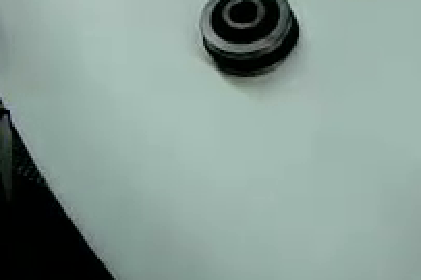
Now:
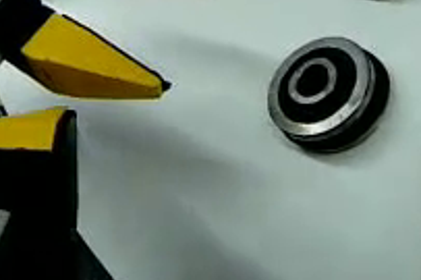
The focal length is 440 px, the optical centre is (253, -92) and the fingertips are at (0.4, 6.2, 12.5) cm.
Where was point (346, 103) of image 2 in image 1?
[264, 38]
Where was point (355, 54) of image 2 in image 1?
[282, 6]
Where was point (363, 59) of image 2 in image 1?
[286, 11]
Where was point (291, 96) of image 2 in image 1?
[223, 17]
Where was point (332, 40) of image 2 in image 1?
out of view
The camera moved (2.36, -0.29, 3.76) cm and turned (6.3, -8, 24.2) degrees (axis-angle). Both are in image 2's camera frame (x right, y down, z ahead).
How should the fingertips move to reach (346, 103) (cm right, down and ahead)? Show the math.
Same point in image 1: (264, 38)
Lens distortion: too large to triangulate
Depth ≈ 13.3 cm
Right of the camera ≈ 3.1 cm
Down from the camera ≈ 6.4 cm
From the fingertips = (right, down, depth) - fingertips = (3.1, 6.4, 13.3) - (0.4, 6.2, 12.5) = (2.7, 0.2, 0.8) cm
Between the fingers? maybe
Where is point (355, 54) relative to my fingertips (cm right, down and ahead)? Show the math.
Same point in image 1: (282, 6)
Lens distortion: too large to triangulate
Depth ≈ 14.5 cm
Right of the camera ≈ 3.6 cm
Down from the camera ≈ 5.1 cm
From the fingertips = (right, down, depth) - fingertips = (3.6, 5.1, 14.5) - (0.4, 6.2, 12.5) = (3.2, -1.1, 2.0) cm
Between the fingers? no
